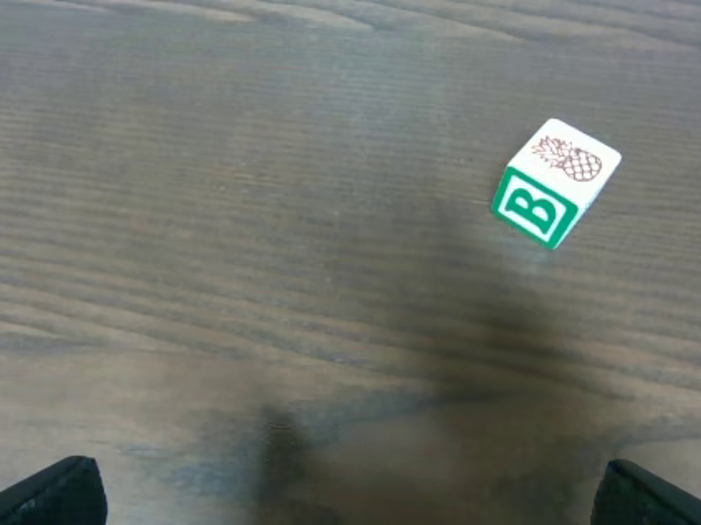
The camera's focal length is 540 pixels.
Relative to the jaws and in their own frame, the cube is 7.6 cm right, 3.0 cm up and 11.8 cm forward.
